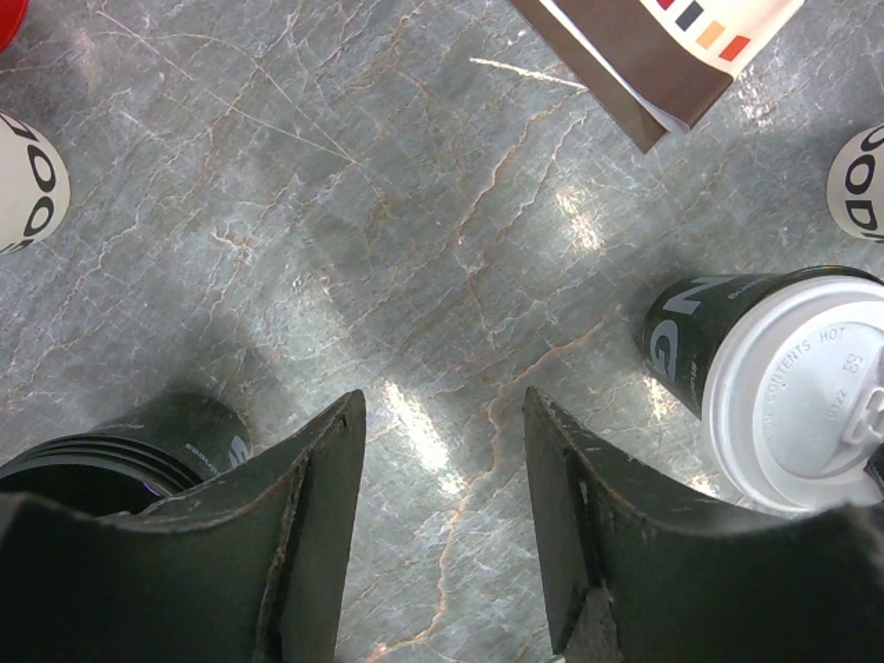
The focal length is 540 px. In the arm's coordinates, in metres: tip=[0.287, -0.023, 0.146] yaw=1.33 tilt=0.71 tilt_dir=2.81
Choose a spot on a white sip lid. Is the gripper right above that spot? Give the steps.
White sip lid: at (793, 397)
Spot straight below the gripper: (427, 323)
Gap right in the image: about 0.129 m
Gap up in the image: about -0.013 m
Image right, in the arm's axes = (cos(yaw), sin(yaw)) = (cos(1.33), sin(1.33)) = (0.238, 0.971)
Image up, in the arm's axes = (-sin(yaw), cos(yaw)) = (-0.971, 0.238)
Move = gap right * image right + gap up * image up = 0.129 * (0.238, 0.971) + (-0.013) * (-0.971, 0.238) = (0.043, 0.122) m
Goal = tip + move = (0.287, -0.023) + (0.043, 0.122) = (0.330, 0.099) m
Length of the move = sqrt(0.043^2 + 0.122^2) = 0.129 m
Lined up (within 0.02 m)? 0.129 >= 0.02, so no
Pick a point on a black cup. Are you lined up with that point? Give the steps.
Black cup: at (688, 321)
Spot straight below the gripper: (427, 323)
Gap right in the image: about 0.111 m
Gap up in the image: about 0.009 m
Image right, in the arm's axes = (cos(yaw), sin(yaw)) = (cos(1.33), sin(1.33)) = (0.238, 0.971)
Image up, in the arm's axes = (-sin(yaw), cos(yaw)) = (-0.971, 0.238)
Move = gap right * image right + gap up * image up = 0.111 * (0.238, 0.971) + 0.009 * (-0.971, 0.238) = (0.018, 0.110) m
Goal = tip + move = (0.287, -0.023) + (0.018, 0.110) = (0.305, 0.087) m
Length of the move = sqrt(0.018^2 + 0.110^2) = 0.111 m
Lined up (within 0.02 m)? 0.111 >= 0.02, so no
